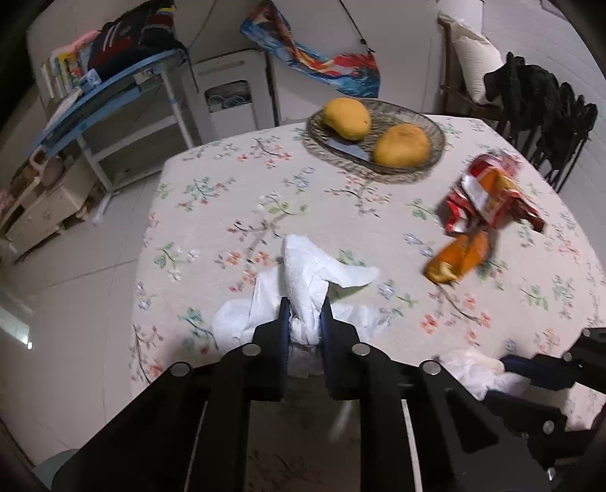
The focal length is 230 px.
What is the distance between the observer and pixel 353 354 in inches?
2.95

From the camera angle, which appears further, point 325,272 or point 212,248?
point 212,248

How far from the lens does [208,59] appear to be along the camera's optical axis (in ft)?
2.293

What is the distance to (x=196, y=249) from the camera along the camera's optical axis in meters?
0.158

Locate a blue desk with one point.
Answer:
[114,95]

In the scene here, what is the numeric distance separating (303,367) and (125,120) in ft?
4.505

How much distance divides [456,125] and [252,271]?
34.3cm

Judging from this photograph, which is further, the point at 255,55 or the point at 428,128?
the point at 255,55

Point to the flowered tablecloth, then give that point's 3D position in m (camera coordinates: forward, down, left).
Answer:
[235, 182], at (0.197, -0.057, 0.059)

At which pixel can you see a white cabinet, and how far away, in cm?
(227, 95), 80.8 cm

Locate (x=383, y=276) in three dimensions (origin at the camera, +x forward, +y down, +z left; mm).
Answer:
(139, 19, -51)

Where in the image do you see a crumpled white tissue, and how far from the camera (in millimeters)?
(311, 273), 115 millimeters

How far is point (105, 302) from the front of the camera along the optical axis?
60.8 centimetres

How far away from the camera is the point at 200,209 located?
0.181 m

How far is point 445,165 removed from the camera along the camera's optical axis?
20.0 cm

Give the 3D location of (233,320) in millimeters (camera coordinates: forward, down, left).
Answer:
(121, 41, 37)

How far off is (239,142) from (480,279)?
0.866 feet

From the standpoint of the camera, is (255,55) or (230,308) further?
(255,55)

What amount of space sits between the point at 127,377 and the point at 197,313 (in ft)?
2.140

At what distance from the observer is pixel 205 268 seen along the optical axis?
14.9 cm

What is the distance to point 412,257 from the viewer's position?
14.4cm
